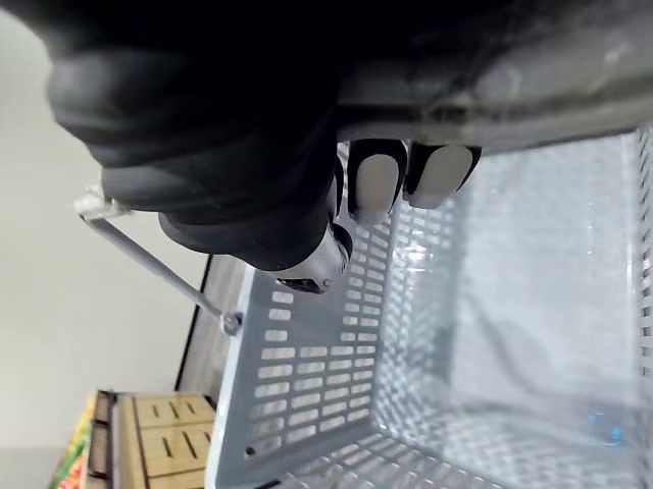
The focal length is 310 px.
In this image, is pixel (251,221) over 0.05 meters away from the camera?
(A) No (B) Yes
(B)
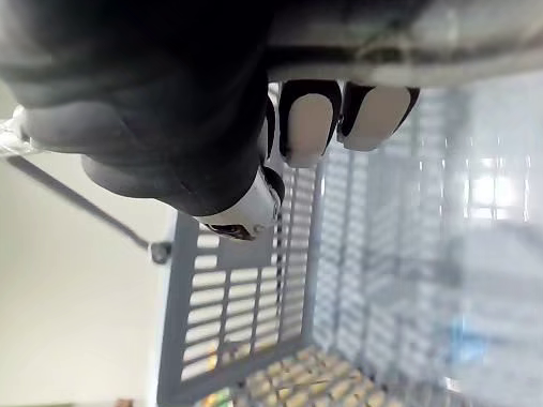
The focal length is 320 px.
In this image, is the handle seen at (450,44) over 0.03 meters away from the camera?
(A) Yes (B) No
(A)
